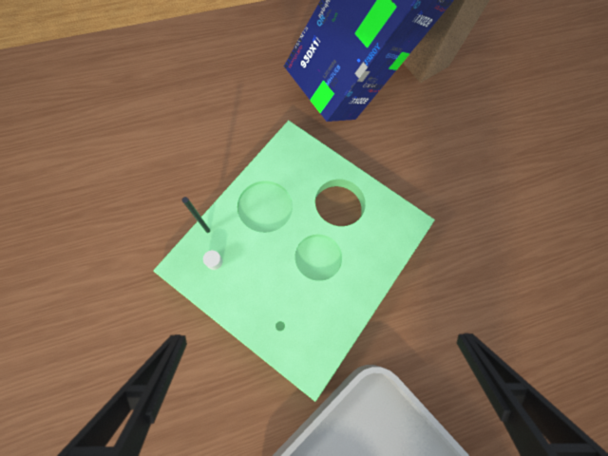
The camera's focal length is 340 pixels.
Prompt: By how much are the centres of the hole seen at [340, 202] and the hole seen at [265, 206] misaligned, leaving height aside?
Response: around 6.3 cm

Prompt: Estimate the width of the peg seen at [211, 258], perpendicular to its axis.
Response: around 1.2 cm

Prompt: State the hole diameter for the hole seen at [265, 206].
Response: around 4.5 cm

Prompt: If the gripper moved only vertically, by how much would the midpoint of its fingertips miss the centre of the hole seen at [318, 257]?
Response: around 6.1 cm

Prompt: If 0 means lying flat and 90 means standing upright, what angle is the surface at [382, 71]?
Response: around 90°

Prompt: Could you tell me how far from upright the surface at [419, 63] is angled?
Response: around 0°

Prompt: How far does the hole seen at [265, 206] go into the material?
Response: around 0.5 cm

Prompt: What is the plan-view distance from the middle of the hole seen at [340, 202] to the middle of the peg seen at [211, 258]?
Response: around 11.2 cm

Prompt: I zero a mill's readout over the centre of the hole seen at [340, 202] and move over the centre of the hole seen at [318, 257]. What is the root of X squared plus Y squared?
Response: around 5.0 cm

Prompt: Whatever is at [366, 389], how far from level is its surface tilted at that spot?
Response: around 0°

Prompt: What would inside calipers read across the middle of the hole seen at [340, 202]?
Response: around 4.2 cm

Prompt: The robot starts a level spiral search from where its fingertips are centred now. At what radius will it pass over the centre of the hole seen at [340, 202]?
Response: around 11.1 cm

